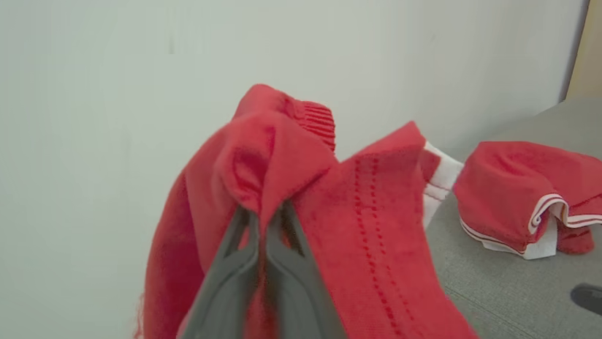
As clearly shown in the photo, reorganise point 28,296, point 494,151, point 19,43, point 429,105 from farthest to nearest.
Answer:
point 429,105, point 494,151, point 28,296, point 19,43

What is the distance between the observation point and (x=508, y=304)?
1.313 ft

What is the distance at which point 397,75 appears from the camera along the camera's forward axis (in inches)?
29.61

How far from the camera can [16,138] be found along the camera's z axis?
13.91 inches

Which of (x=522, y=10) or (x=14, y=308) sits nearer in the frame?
(x=14, y=308)

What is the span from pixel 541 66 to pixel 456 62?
1.735 ft

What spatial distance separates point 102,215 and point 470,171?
1.622ft

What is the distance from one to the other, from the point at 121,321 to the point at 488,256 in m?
0.519

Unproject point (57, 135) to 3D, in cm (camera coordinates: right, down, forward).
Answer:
(-28.1, -4.1, 38.0)

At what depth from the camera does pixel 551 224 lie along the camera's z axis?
426 millimetres

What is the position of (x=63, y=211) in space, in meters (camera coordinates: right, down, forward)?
(-0.294, 0.051, 0.403)

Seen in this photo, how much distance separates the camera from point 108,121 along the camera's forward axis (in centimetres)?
41.4

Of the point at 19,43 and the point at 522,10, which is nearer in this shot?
the point at 19,43

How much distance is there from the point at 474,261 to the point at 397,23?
1.524ft

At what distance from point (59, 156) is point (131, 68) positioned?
0.136 metres

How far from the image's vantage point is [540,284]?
1.347 feet

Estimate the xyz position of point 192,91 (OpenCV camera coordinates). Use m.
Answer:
(-0.147, -0.108, 0.476)

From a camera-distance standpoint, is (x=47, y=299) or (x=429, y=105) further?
(x=429, y=105)

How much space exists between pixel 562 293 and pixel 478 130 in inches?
28.48

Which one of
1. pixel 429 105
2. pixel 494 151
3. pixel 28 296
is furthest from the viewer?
pixel 429 105

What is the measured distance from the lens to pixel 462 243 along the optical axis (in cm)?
47.7

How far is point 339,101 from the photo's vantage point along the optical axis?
664mm

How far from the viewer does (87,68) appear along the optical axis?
1.262 ft
